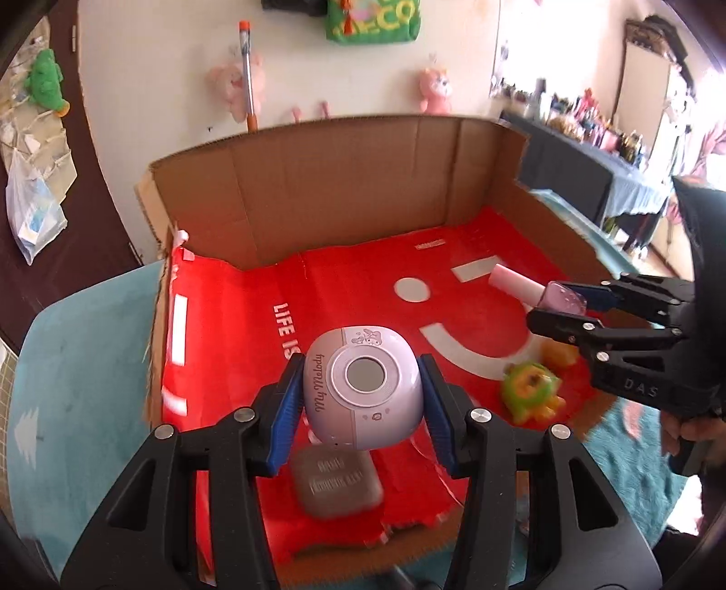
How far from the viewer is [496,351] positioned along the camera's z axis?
0.686 feet

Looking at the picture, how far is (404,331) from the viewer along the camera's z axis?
0.22 metres

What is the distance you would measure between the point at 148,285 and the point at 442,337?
318 mm

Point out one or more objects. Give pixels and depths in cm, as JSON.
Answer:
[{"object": "red mat", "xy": [354, 282], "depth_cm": 25.7}, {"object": "cardboard box wall", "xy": [340, 191], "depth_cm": 24.5}, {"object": "bottle", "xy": [560, 297], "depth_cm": 15.3}]

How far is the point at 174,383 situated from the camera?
5.57 inches

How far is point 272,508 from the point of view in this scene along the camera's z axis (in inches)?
4.86

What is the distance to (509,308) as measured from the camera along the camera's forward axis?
24.3 centimetres

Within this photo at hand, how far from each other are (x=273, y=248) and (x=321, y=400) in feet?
0.65

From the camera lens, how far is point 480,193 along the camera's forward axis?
305mm

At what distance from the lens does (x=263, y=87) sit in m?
0.74

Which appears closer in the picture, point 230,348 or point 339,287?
point 230,348

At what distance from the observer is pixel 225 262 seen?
0.803ft

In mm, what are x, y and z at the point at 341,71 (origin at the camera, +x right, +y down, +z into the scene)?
(-70, -802, 803)

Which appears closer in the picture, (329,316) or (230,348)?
(230,348)

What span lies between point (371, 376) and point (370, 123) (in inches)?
7.99

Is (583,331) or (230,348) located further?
(230,348)

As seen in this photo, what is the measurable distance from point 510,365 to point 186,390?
22.6cm

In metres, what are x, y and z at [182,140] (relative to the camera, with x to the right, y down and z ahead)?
(-0.678, -0.569, 0.798)
